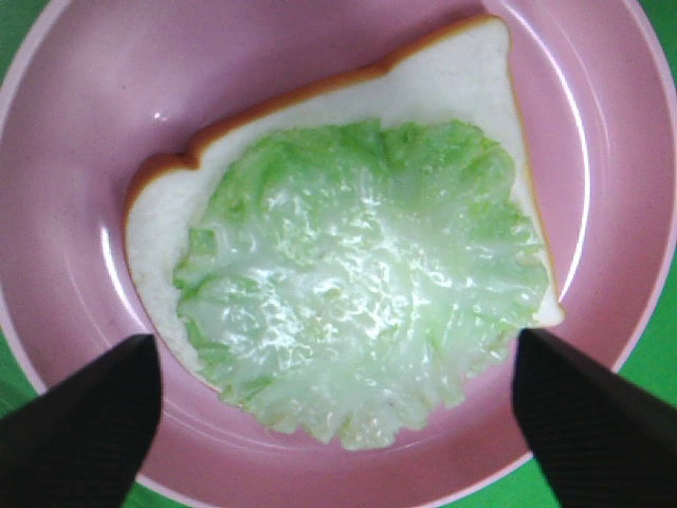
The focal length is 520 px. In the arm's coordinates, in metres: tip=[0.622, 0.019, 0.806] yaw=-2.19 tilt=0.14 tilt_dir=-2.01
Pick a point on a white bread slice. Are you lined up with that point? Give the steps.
White bread slice: at (452, 74)
Spot straight below the gripper: (313, 283)
Offset right in the picture ≈ 0.040 m
Offset up in the picture ≈ 0.063 m
Picture right, in the arm's axes = (cos(yaw), sin(yaw)) = (cos(-2.19), sin(-2.19)) = (-0.580, -0.814)
Picture up, in the arm's axes = (-sin(yaw), cos(yaw)) = (0.814, -0.580)
Move = offset right × picture right + offset up × picture up = 0.040 × (-0.580, -0.814) + 0.063 × (0.814, -0.580) = (0.028, -0.069) m
Target = tip + move = (0.622, 0.019) + (0.028, -0.069) = (0.650, -0.050) m
Length of the move = √(0.028² + (-0.069)²) = 0.074 m
Lined up (within 0.02 m)? 0.074 ≥ 0.02, so no
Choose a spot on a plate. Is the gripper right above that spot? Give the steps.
Plate: at (113, 82)
Spot straight below the gripper: (313, 283)
Offset right in the picture ≈ -0.055 m
Offset up in the picture ≈ 0.059 m
Picture right, in the arm's axes = (cos(yaw), sin(yaw)) = (cos(-2.19), sin(-2.19)) = (-0.580, -0.814)
Picture up, in the arm's axes = (-sin(yaw), cos(yaw)) = (0.814, -0.580)
Move = offset right × picture right + offset up × picture up = -0.055 × (-0.580, -0.814) + 0.059 × (0.814, -0.580) = (0.080, 0.011) m
Target = tip + move = (0.622, 0.019) + (0.080, 0.011) = (0.702, 0.030) m
Length of the move = √(0.080² + 0.011²) = 0.081 m
Lined up (within 0.02 m)? 0.081 ≥ 0.02, so no
